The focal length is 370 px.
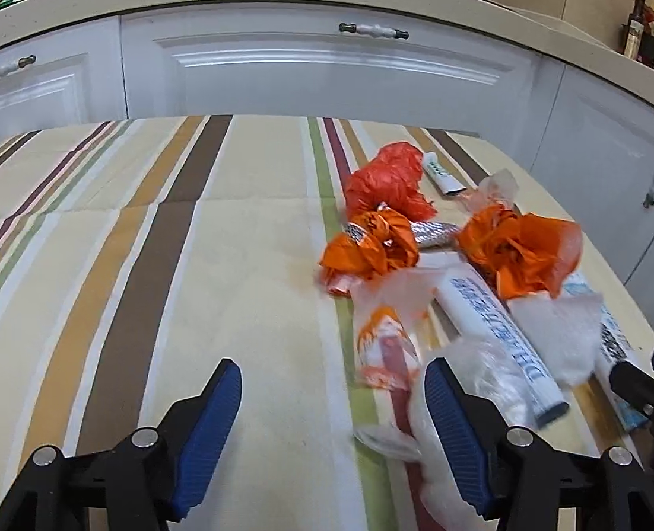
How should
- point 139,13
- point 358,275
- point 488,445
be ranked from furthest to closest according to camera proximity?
point 139,13 → point 358,275 → point 488,445

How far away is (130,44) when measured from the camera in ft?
1.360

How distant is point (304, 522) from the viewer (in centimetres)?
11.5

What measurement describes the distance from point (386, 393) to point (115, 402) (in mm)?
129

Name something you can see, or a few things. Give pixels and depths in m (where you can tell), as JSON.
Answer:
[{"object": "white DHA pouch", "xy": [500, 343]}, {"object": "striped table", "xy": [67, 271], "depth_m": 0.200}]

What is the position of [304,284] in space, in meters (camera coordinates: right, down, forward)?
(-0.013, 0.011, 0.215)

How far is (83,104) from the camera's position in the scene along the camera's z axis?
435mm

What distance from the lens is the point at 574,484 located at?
5.7cm

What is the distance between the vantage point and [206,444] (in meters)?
0.084

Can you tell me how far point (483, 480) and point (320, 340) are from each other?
0.126 meters

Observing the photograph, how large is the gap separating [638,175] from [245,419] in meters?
0.712

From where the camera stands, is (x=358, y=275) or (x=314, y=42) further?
(x=314, y=42)

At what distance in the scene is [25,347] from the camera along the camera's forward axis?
0.499 ft

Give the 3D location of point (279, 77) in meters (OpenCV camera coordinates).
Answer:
(-0.077, -0.300, 0.528)

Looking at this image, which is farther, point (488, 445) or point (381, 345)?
point (381, 345)

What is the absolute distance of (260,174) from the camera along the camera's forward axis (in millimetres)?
315

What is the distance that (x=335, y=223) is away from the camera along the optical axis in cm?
26.6

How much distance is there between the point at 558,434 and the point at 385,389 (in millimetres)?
97
